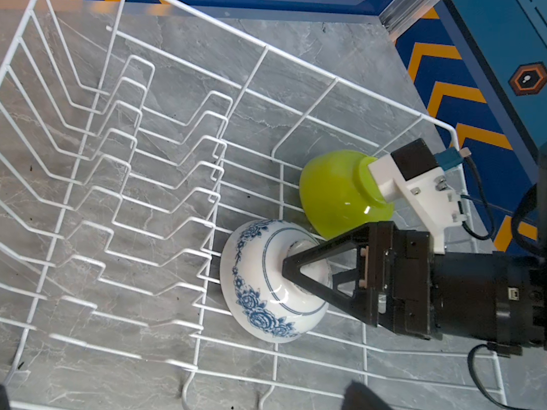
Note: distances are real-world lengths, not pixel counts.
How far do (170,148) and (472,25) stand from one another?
57.6 centimetres

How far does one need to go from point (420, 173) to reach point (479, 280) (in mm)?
86

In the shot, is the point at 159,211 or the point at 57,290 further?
the point at 159,211

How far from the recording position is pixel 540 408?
0.57 metres

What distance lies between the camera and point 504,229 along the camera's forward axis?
27.11 inches

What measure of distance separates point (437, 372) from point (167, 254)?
1.197ft

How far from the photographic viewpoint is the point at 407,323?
0.27m

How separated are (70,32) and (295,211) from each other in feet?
1.10

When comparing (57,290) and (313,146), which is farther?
(313,146)

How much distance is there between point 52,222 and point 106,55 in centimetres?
19.2

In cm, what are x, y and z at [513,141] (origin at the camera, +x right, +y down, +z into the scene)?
(36.5, -9.4, 67.6)

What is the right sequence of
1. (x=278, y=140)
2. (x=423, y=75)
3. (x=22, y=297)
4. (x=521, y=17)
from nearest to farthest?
(x=22, y=297) < (x=278, y=140) < (x=521, y=17) < (x=423, y=75)

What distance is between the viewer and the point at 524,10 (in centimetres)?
63.9

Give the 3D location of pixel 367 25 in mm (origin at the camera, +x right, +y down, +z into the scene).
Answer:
(156, -300, 684)

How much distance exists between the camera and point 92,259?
29.5cm

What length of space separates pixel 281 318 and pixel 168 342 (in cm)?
10.7

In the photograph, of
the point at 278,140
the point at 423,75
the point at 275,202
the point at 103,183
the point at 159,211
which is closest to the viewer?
the point at 103,183

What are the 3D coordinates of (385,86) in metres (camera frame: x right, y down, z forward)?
(0.174, -0.184, 0.646)

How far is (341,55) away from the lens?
0.61 m

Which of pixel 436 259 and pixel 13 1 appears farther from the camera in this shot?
pixel 13 1

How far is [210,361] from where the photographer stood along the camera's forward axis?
1.072 feet

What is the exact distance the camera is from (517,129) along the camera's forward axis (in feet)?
2.19

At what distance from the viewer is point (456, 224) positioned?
0.32 metres
